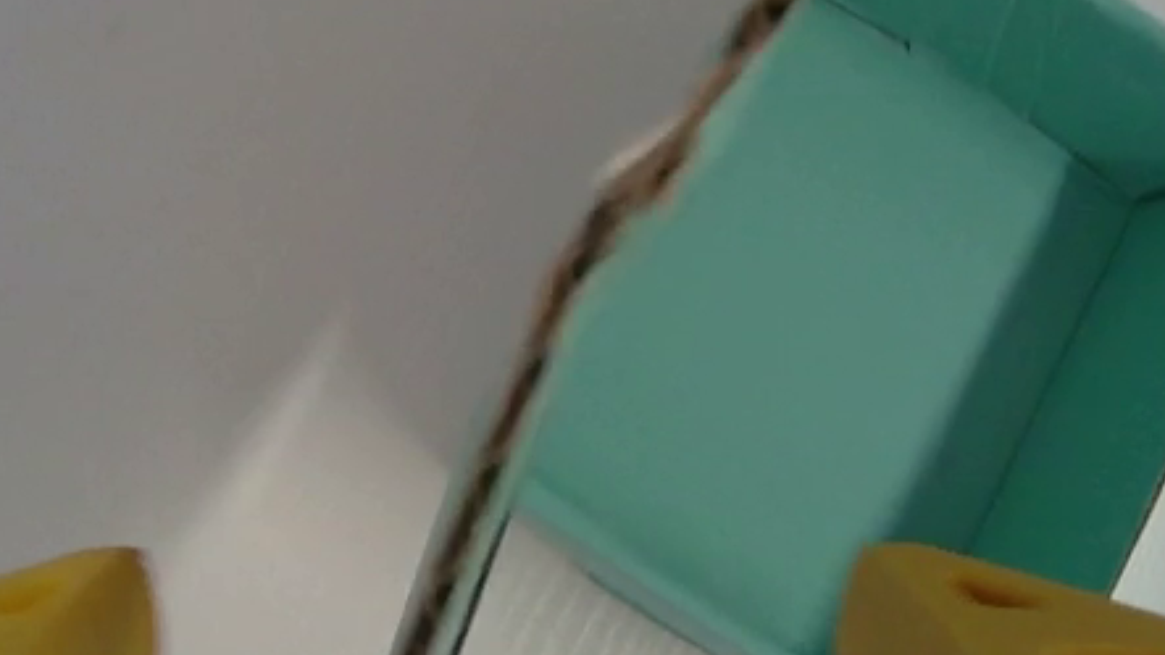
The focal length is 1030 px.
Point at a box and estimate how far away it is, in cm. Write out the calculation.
Position in the image: (806, 301)
Opposite edges: (711, 650), (1129, 6)
Size in pixels = √((1129 - 711)² + (650 - 6)²) = 768 px
True size ≈ 16.0 cm
Distance from the camera = focal length × true size / size in pixels = 1030 × 16.0 / 768 = 21.5 cm
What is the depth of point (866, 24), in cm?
24.8
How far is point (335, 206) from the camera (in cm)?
22.2
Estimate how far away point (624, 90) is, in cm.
23.7
